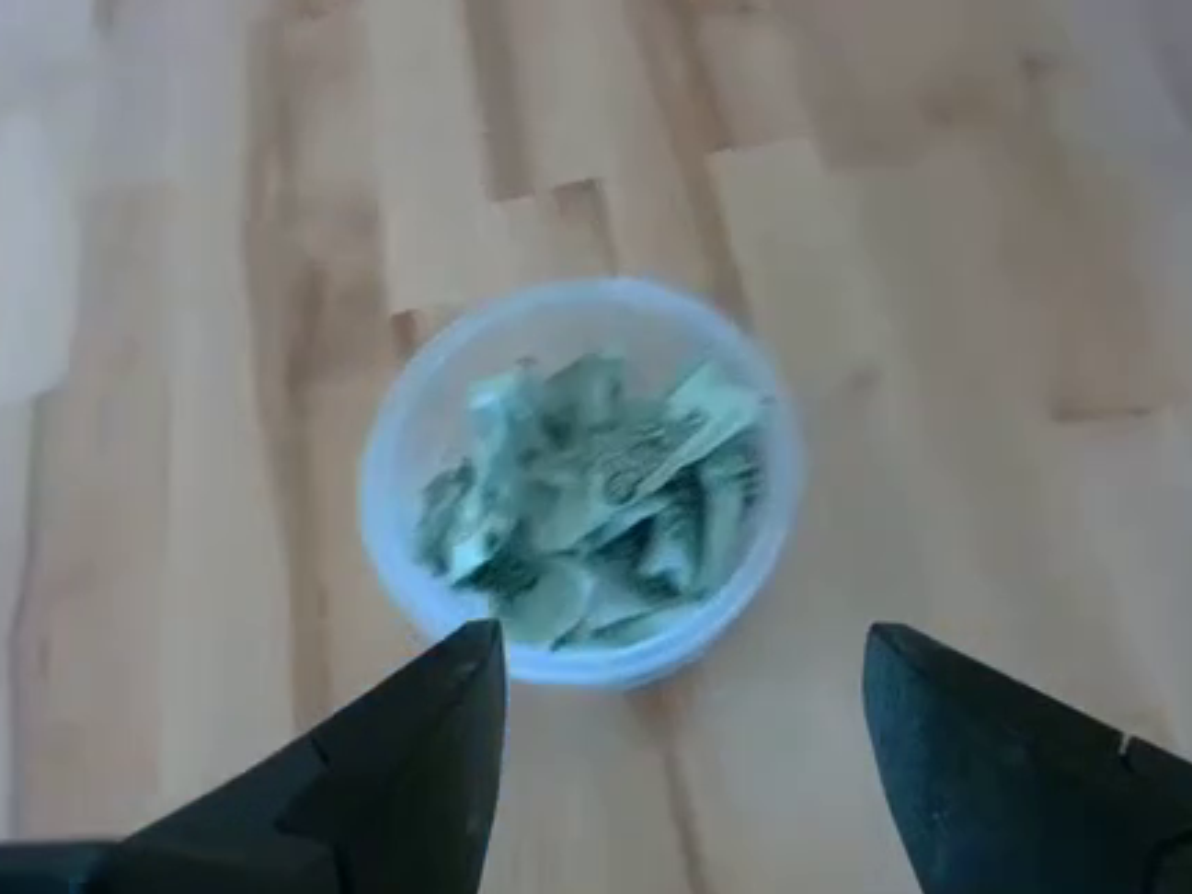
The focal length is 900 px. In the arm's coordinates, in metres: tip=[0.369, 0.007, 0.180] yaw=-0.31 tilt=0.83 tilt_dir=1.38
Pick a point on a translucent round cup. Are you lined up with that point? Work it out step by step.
Translucent round cup: pixel (558, 321)
Going straight down, the gripper lands at: (717, 834)
Gap right in the image: about -0.033 m
Gap up in the image: about 0.117 m
Image right, in the arm's axes = (cos(yaw), sin(yaw)) = (cos(-0.31), sin(-0.31)) = (0.952, -0.305)
Image up, in the arm's axes = (-sin(yaw), cos(yaw)) = (0.305, 0.952)
Move = gap right * image right + gap up * image up = -0.033 * (0.952, -0.305) + 0.117 * (0.305, 0.952) = (0.004, 0.121) m
New position = tip + move = (0.369, 0.007) + (0.004, 0.121) = (0.373, 0.128) m
Length of the move = sqrt(0.004^2 + 0.121^2) = 0.121 m
Lined up (within 0.02 m)? 0.121 >= 0.02, so no
